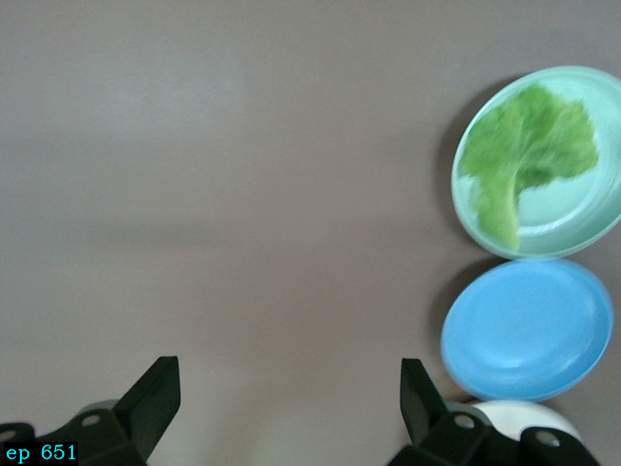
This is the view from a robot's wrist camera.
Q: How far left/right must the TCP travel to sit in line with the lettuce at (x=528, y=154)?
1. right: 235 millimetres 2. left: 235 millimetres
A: 1
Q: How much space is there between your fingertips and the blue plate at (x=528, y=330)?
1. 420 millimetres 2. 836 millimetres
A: 1
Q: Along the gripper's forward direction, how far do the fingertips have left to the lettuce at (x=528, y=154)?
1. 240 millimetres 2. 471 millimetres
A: 1
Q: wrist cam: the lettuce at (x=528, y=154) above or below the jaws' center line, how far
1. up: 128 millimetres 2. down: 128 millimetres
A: 1
